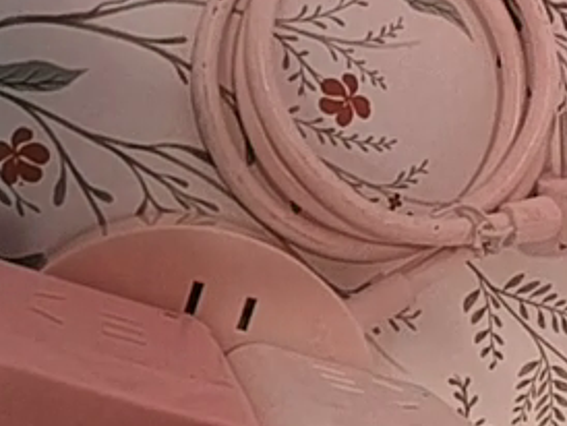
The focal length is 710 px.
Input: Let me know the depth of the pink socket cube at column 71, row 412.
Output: 91 mm.
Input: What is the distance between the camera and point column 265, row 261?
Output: 179 mm.
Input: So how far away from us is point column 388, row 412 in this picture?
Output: 130 mm.
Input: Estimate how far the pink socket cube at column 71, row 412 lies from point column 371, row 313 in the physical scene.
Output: 118 mm.
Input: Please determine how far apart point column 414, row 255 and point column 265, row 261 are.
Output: 46 mm.
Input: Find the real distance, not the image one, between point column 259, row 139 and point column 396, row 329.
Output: 66 mm.
